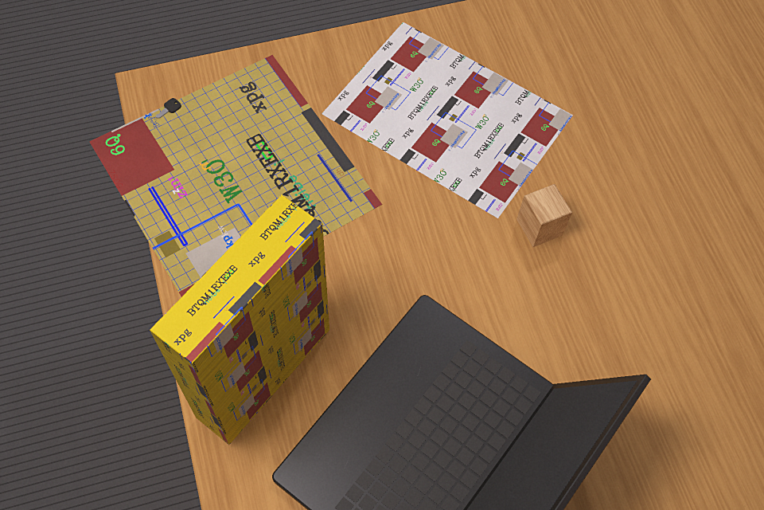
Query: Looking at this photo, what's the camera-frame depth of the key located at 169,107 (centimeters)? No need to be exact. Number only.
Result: 130
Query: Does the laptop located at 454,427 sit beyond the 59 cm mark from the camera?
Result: Yes.
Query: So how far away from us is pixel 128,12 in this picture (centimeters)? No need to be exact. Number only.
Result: 219
